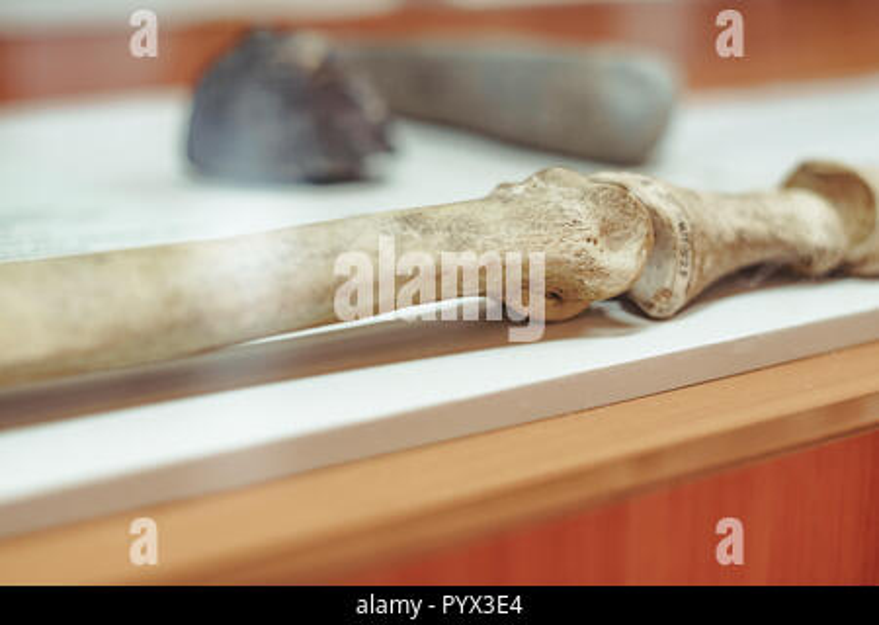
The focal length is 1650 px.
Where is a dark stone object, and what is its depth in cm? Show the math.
Position in the image: (286, 114)
Edge pixels: (192, 110), (387, 118)
Size in the image = √((387 - 192)² + (118 - 110)²) = 195 px
Real size ≈ 10.0 cm
Depth = focal length · real size / size in the image = 1650 · 10.0 / 195 = 84.6 cm
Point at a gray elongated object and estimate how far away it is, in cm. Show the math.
Position in the image: (528, 92)
Edge pixels: (340, 53), (669, 112)
Size in the image = √((669 - 340)² + (112 - 53)²) = 334 px
Real size ≈ 18.8 cm
Depth = focal length · real size / size in the image = 1650 · 18.8 / 334 = 92.9 cm
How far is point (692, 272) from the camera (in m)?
0.610
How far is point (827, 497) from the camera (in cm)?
59.1
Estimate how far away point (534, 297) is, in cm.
59.9
